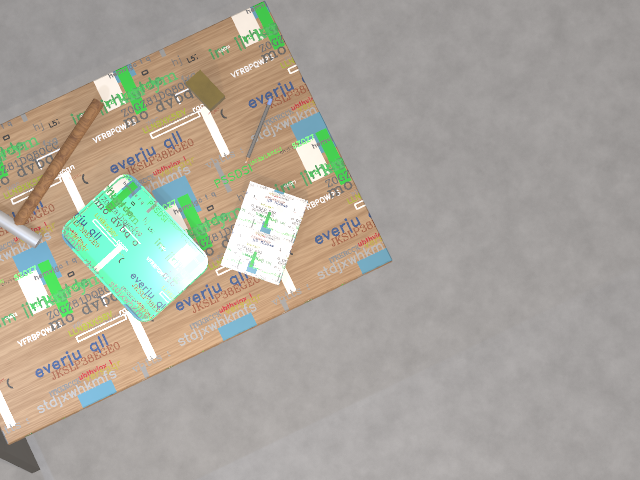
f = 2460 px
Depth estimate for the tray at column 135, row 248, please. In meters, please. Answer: 4.84 m
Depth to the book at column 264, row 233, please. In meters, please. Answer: 4.84 m
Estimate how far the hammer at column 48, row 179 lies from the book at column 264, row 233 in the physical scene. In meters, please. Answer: 0.44 m
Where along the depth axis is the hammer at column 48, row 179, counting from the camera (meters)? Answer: 4.84 m
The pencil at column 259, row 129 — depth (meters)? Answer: 4.88 m
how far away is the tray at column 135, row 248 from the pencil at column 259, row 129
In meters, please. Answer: 0.34 m
